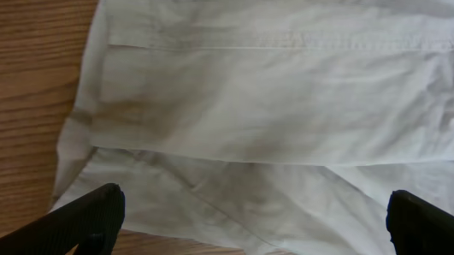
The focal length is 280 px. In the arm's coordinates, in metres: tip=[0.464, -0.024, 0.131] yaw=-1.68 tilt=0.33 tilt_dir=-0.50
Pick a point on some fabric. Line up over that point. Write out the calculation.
Fabric: at (278, 84)
Where the gripper would land: (234, 118)
Offset right in the image ≈ 0.036 m
Offset up in the image ≈ 0.028 m
Image right, in the arm's axes = (cos(yaw), sin(yaw)) = (cos(-1.68), sin(-1.68)) = (-0.109, -0.994)
Image up, in the arm's axes = (-sin(yaw), cos(yaw)) = (0.994, -0.109)
Move = offset right · image right + offset up · image up = 0.036 · (-0.109, -0.994) + 0.028 · (0.994, -0.109) = (0.024, -0.039) m
Target = tip + move = (0.464, -0.024) + (0.024, -0.039) = (0.488, -0.063) m
Distance to move = √(0.024² + (-0.039)²) = 0.046 m
Lined up before moving (within 0.02 m)? 0.046 ≥ 0.02, so no
